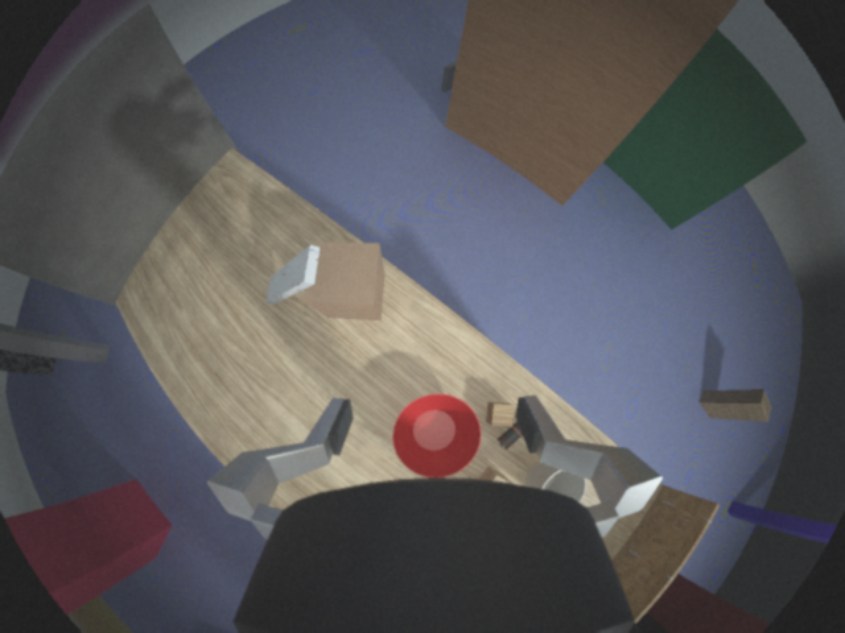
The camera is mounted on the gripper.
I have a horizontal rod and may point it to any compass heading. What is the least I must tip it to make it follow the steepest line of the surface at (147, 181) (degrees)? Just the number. 90
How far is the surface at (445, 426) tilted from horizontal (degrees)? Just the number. 1
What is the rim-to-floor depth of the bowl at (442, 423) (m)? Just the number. 0.048
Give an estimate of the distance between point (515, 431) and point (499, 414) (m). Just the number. 0.048
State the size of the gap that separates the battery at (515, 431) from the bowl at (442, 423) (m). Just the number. 0.051
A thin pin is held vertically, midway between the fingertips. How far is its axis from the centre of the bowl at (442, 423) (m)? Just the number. 0.097
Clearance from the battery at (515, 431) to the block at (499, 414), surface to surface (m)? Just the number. 0.009
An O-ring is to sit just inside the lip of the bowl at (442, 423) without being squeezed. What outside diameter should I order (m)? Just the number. 0.131
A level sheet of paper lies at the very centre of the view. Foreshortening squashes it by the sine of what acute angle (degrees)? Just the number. 79
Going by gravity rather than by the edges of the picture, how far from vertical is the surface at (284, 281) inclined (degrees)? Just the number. 41
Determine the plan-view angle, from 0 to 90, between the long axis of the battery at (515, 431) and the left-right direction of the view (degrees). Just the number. 39
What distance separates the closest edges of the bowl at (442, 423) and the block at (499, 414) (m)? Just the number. 0.026
